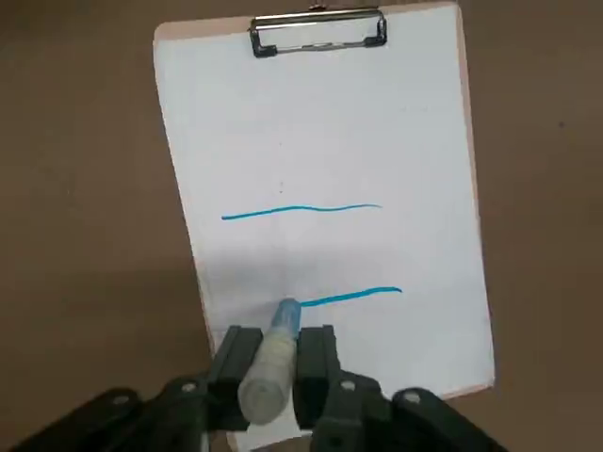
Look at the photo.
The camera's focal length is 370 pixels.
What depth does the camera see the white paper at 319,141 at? ~26.0 centimeters
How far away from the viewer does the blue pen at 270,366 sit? ~11.2 centimeters
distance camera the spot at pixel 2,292 ~23.6 centimeters
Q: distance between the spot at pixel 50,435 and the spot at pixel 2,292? ~21.0 centimeters
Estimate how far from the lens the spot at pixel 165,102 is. ~24.0 centimeters
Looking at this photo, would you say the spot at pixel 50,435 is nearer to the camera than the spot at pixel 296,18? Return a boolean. true
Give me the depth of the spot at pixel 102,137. ~23.7 centimeters
